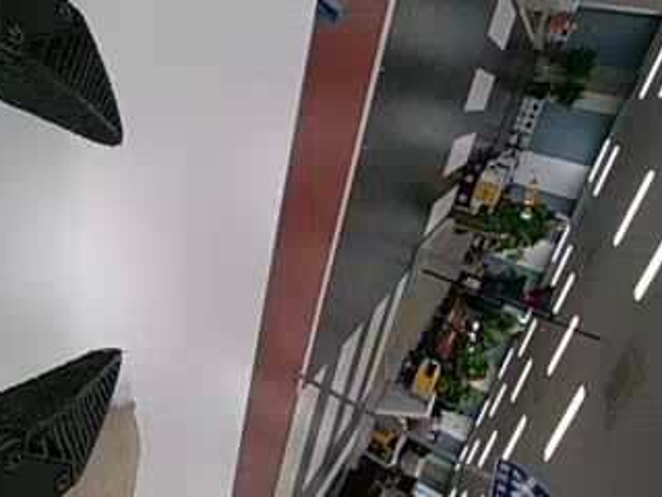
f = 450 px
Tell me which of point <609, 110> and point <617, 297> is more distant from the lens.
Point <609, 110>.
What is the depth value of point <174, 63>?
0.30 m.
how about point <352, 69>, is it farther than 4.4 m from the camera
No.
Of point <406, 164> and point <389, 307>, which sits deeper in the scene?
Point <389, 307>.
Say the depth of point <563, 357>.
8.01 m.
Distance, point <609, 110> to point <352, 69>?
12.76 m.
